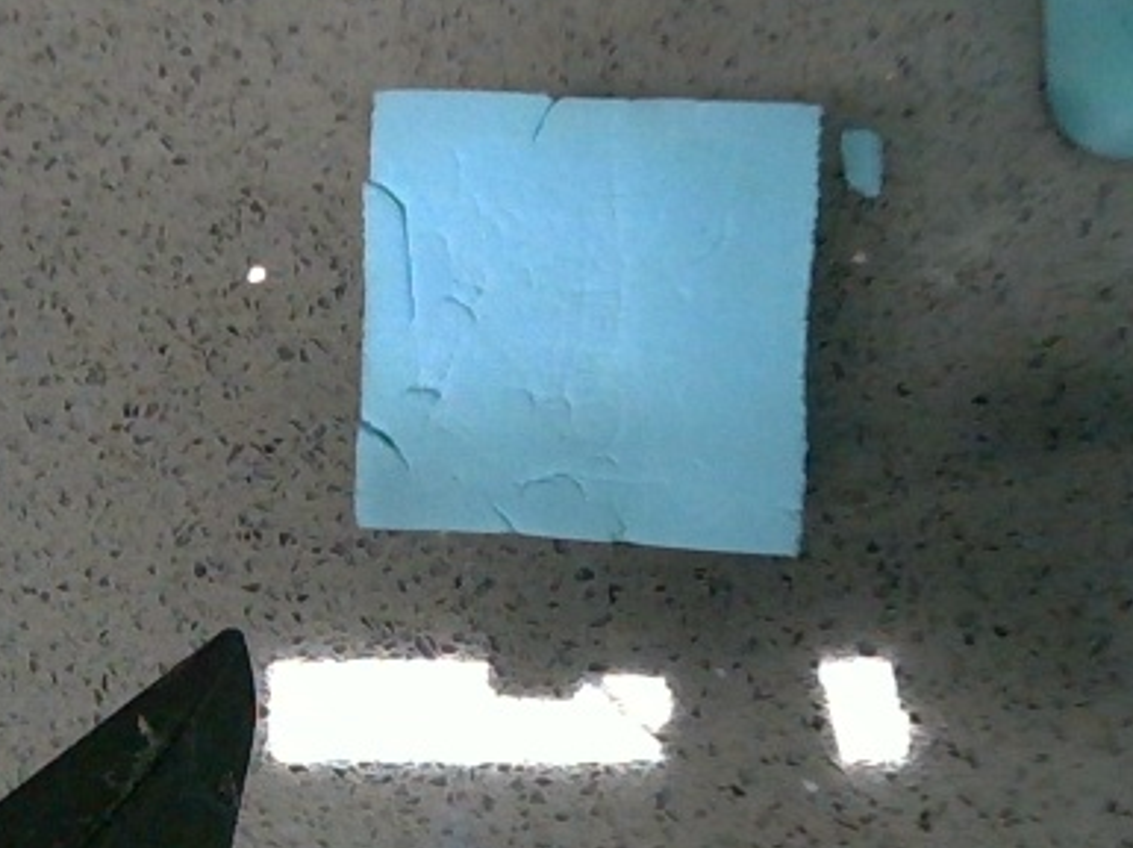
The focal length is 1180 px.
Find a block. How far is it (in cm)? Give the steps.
Pixel: (590, 269)
Edge pixels: (366, 309), (804, 330)
Apparent size = sqrt((804 - 366)**2 + (330 - 309)**2) = 439 px
Real size ~ 5.7 cm
Distance = focal length * real size / apparent size = 1180 * 5.7 / 439 = 15.3 cm
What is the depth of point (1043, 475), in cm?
19.9
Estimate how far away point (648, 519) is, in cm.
15.0
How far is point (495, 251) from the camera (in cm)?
15.3
